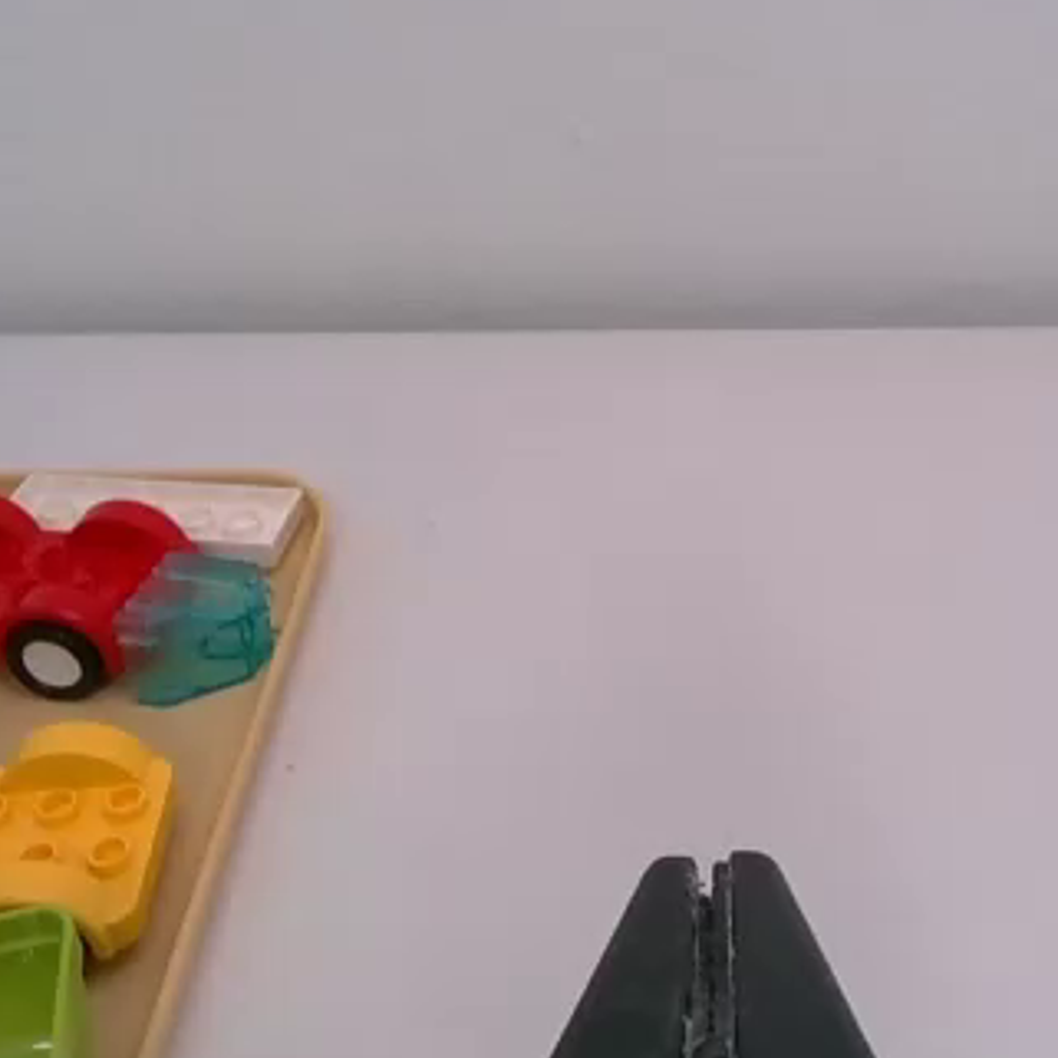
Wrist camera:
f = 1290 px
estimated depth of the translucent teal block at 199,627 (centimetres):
36.1
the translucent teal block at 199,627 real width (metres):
0.039
